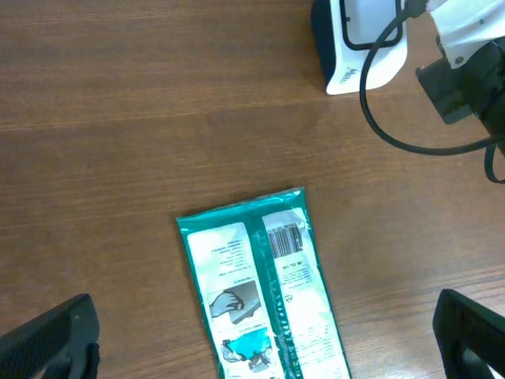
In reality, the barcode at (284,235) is 35 mm wide.
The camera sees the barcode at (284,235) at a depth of 371 mm.
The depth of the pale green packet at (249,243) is 361 mm.
